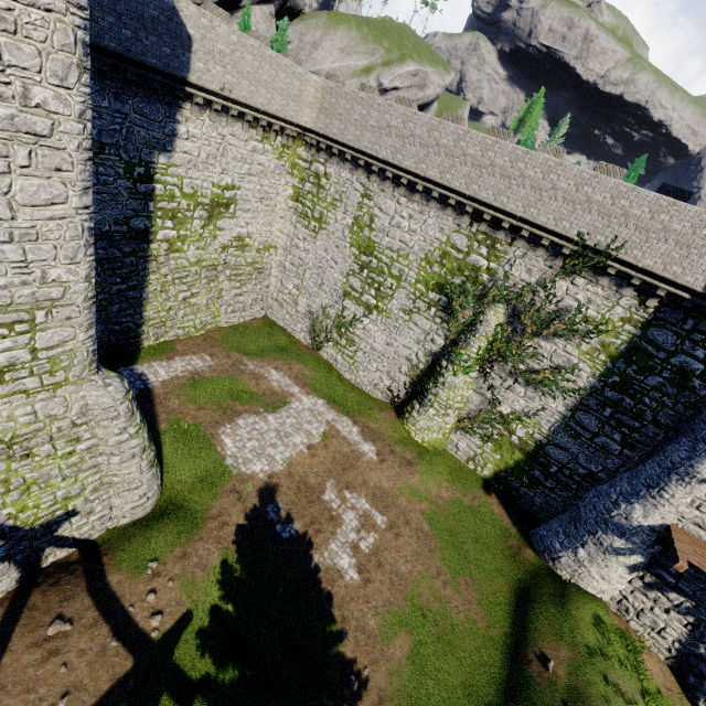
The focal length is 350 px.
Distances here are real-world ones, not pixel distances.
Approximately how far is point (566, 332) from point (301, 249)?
17.0m

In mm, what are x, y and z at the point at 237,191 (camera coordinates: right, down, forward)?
(-6807, -9543, 20844)

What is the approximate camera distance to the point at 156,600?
11.1 metres

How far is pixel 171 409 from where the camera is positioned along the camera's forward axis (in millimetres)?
16906

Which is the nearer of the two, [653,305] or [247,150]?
[653,305]

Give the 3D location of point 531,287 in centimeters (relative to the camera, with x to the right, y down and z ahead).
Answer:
(871, -321, 1725)

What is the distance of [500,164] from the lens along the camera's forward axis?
1647 centimetres

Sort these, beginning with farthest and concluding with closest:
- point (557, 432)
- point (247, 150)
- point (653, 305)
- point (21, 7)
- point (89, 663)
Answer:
1. point (247, 150)
2. point (557, 432)
3. point (653, 305)
4. point (89, 663)
5. point (21, 7)

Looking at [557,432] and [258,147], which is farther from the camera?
[258,147]

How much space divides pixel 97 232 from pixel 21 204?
34.2 feet

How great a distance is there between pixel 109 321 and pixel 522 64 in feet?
315

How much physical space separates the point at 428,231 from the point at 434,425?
444 inches

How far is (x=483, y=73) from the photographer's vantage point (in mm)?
78000

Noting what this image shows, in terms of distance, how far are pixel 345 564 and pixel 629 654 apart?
12.5 meters

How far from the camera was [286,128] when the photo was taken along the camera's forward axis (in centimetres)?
2089

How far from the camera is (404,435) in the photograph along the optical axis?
21797 millimetres

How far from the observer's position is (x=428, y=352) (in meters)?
21.4

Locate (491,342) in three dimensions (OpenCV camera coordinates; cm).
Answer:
(738, -56, 1881)

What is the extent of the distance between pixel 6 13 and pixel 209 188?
46.3ft

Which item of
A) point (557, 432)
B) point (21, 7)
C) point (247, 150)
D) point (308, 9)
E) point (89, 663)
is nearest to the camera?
point (21, 7)

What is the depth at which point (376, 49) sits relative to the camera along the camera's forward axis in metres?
51.8

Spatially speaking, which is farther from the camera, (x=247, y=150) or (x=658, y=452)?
(x=247, y=150)

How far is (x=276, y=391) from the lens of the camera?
21.0m
